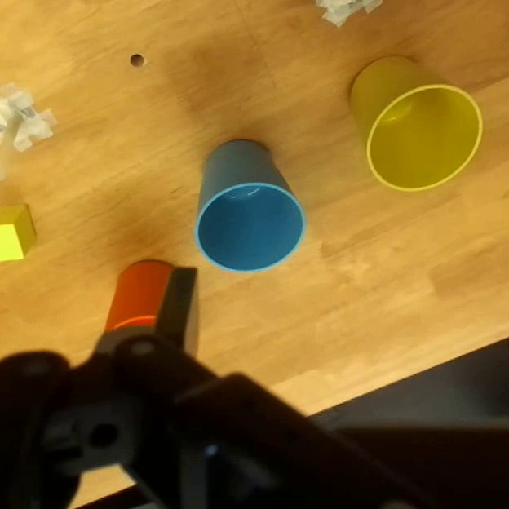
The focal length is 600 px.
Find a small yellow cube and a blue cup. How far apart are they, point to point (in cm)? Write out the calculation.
Small yellow cube: pixel (7, 226), depth ≈ 45.7 cm
Blue cup: pixel (250, 226), depth ≈ 46.8 cm
Difference in the image plane ≈ 18.6 cm
Depth difference = 46.8 - 45.7 = 1.1 cm
Total distance = sqrt(difference in the image plane^2 + depth difference^2) = sqrt(18.6^2 + 1.1^2) = 18.6 cm
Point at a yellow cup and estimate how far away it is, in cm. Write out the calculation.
Pixel: (417, 114)
Edges: (350, 95), (467, 162)
Span in pixels = sqrt((467 - 350)^2 + (162 - 95)^2) = 135 px
Physical span ≈ 9.4 cm
Depth = focal length * physical span / span in pixels = 600 * 9.4 / 135 = 41.8 cm
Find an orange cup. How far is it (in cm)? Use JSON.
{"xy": [141, 285], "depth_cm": 49.3}
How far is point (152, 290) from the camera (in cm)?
48.5
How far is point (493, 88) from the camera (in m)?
0.470
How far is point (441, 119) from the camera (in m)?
0.428
